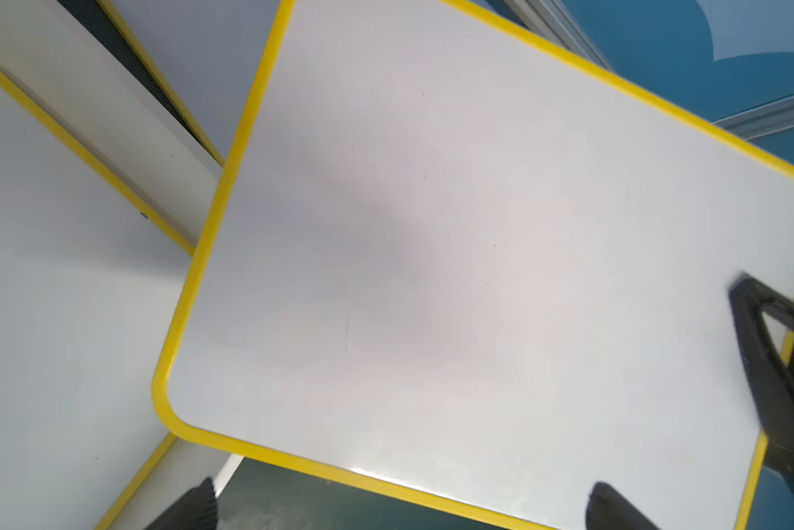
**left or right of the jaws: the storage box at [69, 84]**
Easy: left.

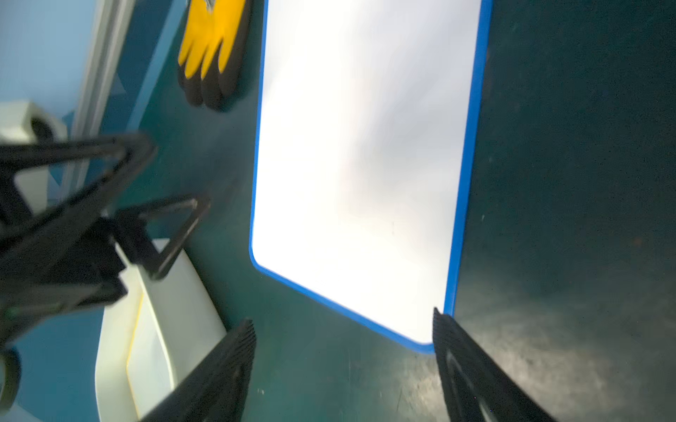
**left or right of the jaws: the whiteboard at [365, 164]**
Easy: right.

